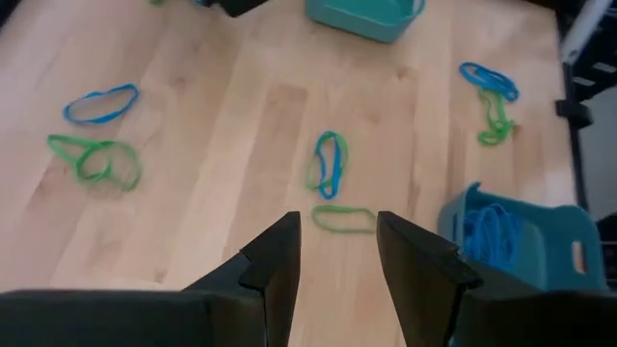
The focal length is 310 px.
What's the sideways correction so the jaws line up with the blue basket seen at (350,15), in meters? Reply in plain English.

To be in line with the blue basket seen at (350,15), the fingertips should slide 0.038 meters right.

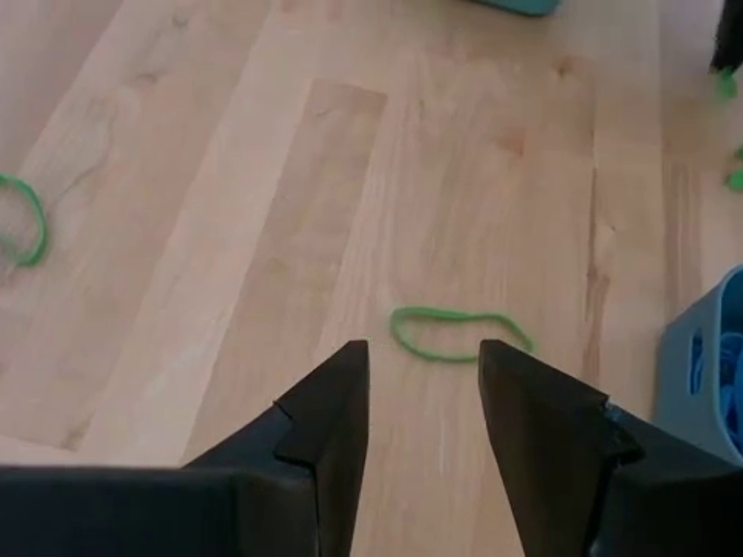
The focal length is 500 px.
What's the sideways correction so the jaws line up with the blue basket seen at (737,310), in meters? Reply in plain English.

To be in line with the blue basket seen at (737,310), the fingertips should slide 0.175 meters right.

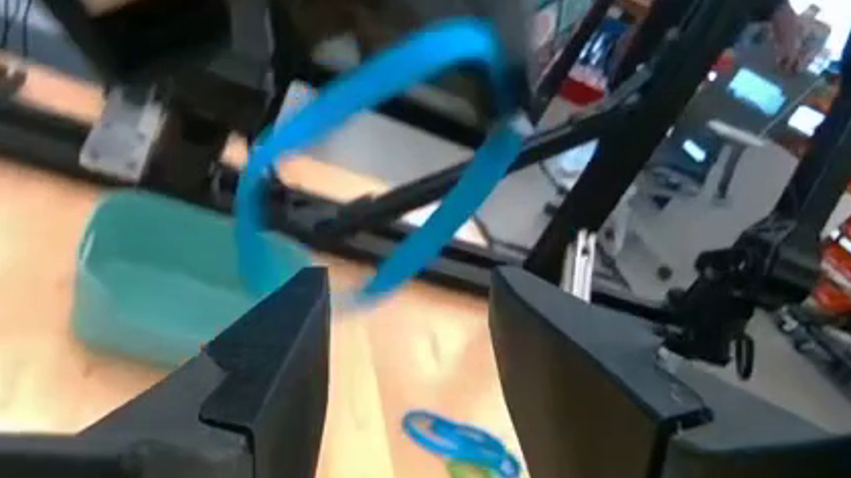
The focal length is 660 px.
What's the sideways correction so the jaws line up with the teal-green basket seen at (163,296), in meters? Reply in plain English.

To be in line with the teal-green basket seen at (163,296), the fingertips should slide 0.144 meters left.

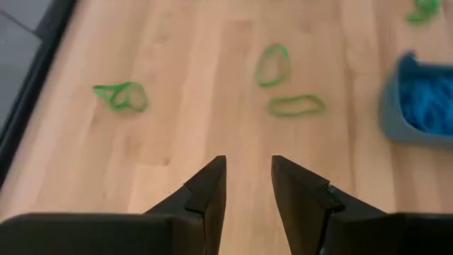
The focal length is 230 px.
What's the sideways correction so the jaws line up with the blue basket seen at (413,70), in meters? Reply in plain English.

To be in line with the blue basket seen at (413,70), the fingertips should slide 0.216 meters right.

